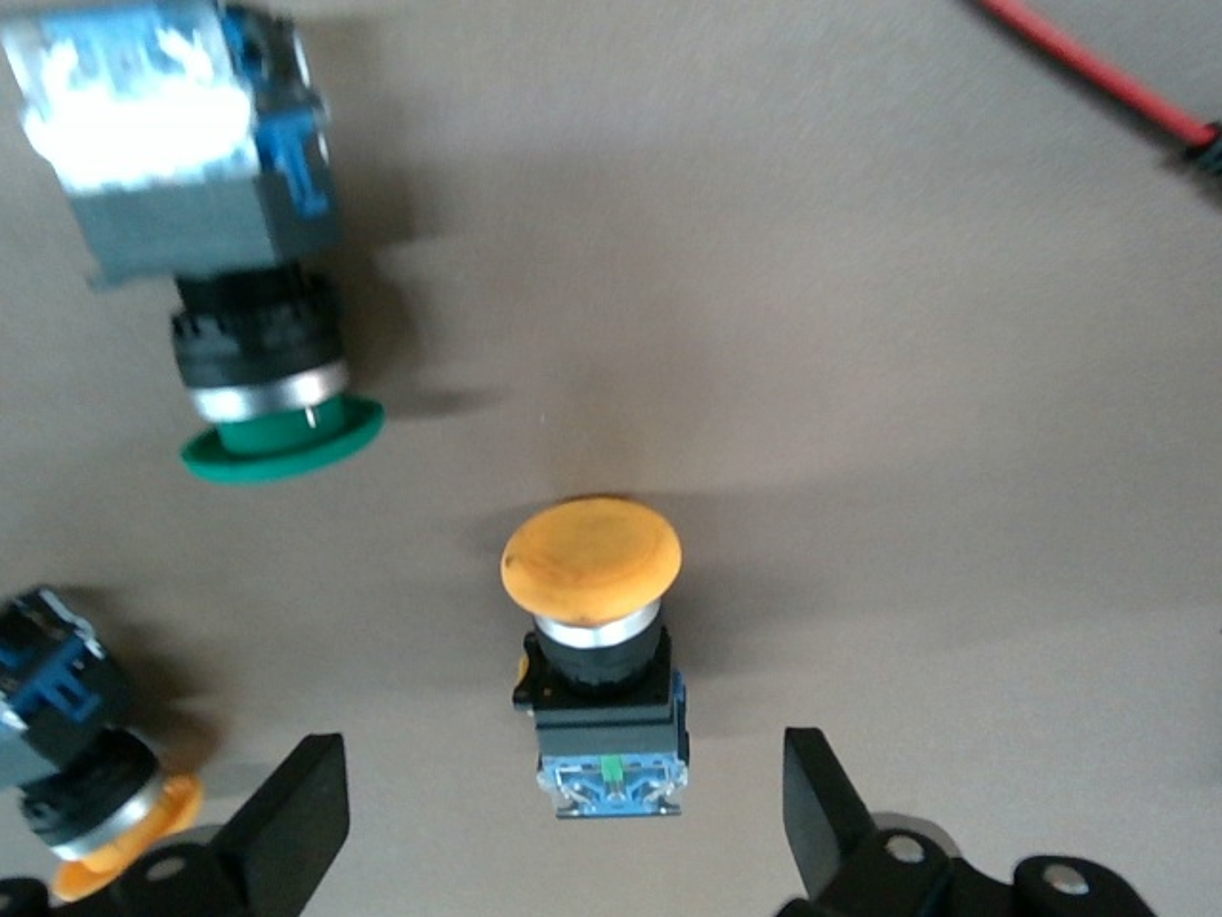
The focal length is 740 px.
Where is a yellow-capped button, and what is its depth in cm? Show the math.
Position in the image: (587, 562)
Endpoints: (503, 561), (680, 561)
Size in pixels = 680 - 503 = 177 px
Physical size ≈ 3.8 cm
Depth = focal length * physical size / size in pixels = 740 * 3.8 / 177 = 15.9 cm
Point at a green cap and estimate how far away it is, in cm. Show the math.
Position in the image: (287, 444)
Endpoints: (188, 466), (383, 420)
Size in pixels = sqrt((383 - 188)^2 + (466 - 420)^2) = 200 px
Physical size ≈ 3.7 cm
Depth = focal length * physical size / size in pixels = 740 * 3.7 / 200 = 13.7 cm
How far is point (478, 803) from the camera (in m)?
0.229
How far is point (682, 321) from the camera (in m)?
0.155
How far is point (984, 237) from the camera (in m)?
0.145
